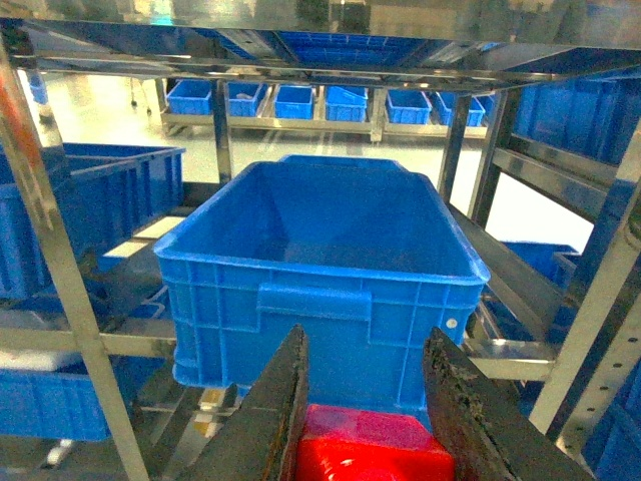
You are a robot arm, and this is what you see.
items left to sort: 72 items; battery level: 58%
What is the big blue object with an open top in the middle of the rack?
It is a blue storage bin.

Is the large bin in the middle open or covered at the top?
Open at the top

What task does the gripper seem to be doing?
It seems to be moving a red item to or from a blue bin on a rack.

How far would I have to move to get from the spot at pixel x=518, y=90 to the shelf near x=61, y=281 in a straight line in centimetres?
105.2 centimetres.

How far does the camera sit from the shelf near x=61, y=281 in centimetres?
49.3 centimetres.

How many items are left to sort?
There are 72 items left to sort.

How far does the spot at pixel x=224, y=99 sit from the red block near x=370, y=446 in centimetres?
117.2 centimetres.

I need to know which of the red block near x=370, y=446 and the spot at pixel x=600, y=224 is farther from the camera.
The spot at pixel x=600, y=224.

